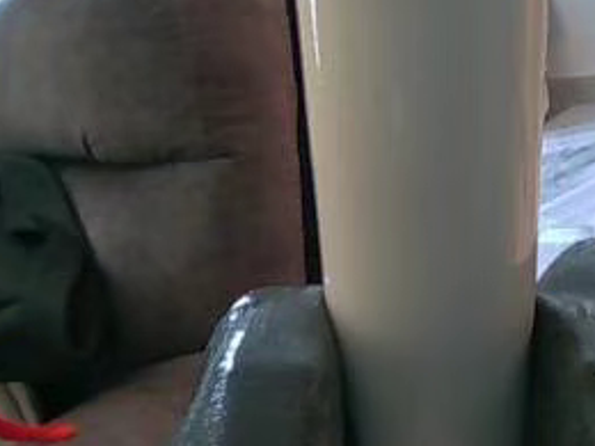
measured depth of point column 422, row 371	8.4 cm
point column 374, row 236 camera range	8.3 cm
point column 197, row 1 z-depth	82.9 cm
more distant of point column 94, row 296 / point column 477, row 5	Point column 94, row 296
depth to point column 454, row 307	8.1 cm
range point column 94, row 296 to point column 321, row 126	80.5 cm
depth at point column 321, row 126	8.4 cm
